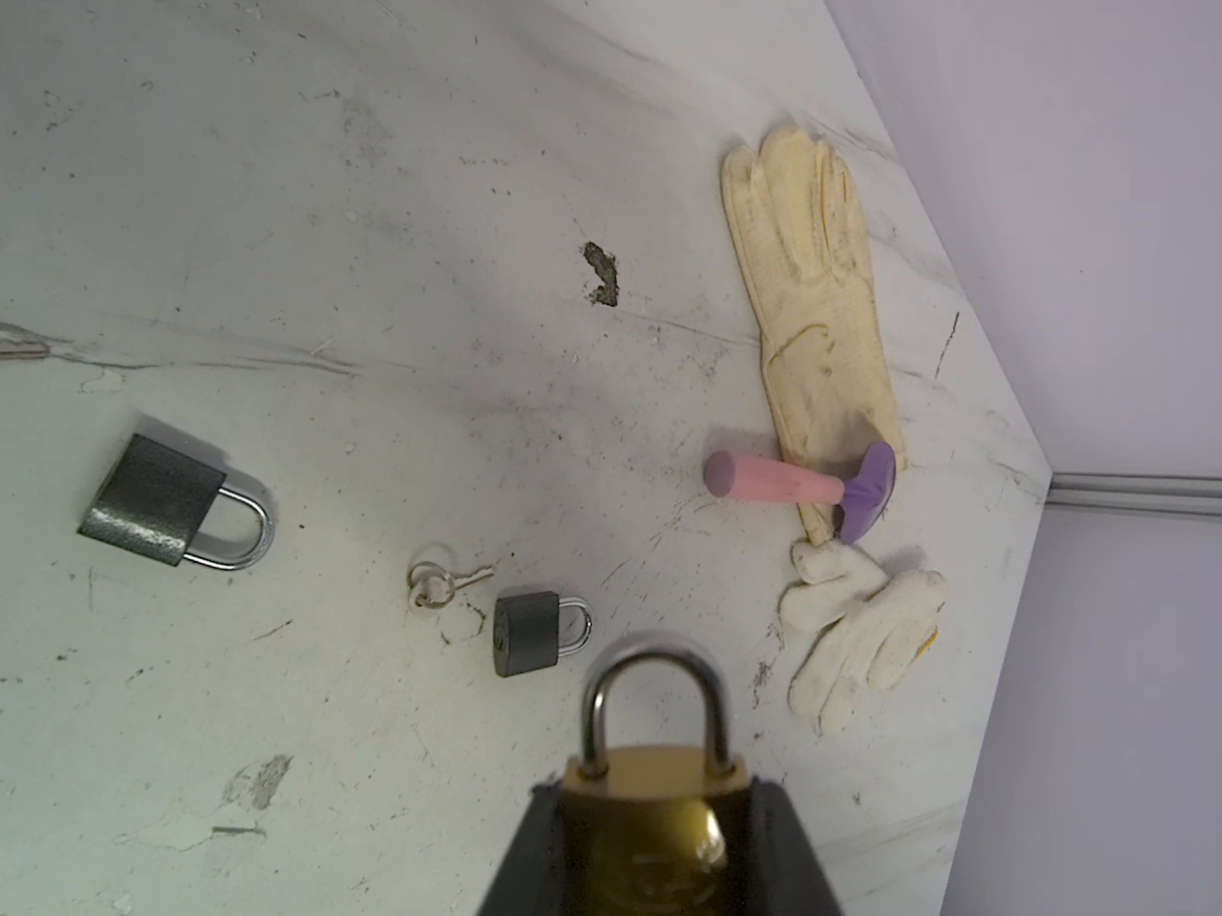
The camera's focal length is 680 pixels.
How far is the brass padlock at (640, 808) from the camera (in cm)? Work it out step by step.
True size ≈ 2.4 cm
Edges: (560, 807), (746, 811)
Size in the image = √((746 - 560)² + (811 - 807)²) = 186 px
Distance from the camera = focal length × true size / size in the image = 680 × 2.4 / 186 = 8.8 cm
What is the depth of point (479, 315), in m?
0.30
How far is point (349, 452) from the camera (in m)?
0.26
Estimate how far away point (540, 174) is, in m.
0.32
